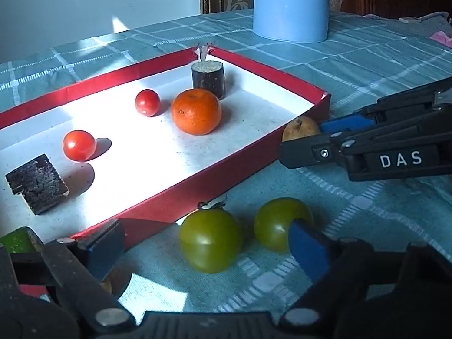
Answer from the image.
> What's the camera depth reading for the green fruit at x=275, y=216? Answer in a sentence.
From where the picture was taken, the green fruit at x=275, y=216 is about 0.159 m away.
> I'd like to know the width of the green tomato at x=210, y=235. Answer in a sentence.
Side to side, the width of the green tomato at x=210, y=235 is about 0.031 m.
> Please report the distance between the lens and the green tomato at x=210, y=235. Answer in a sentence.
The depth of the green tomato at x=210, y=235 is 0.153 m.
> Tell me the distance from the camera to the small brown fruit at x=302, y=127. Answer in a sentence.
From the viewpoint of this photo, the small brown fruit at x=302, y=127 is 0.212 m away.
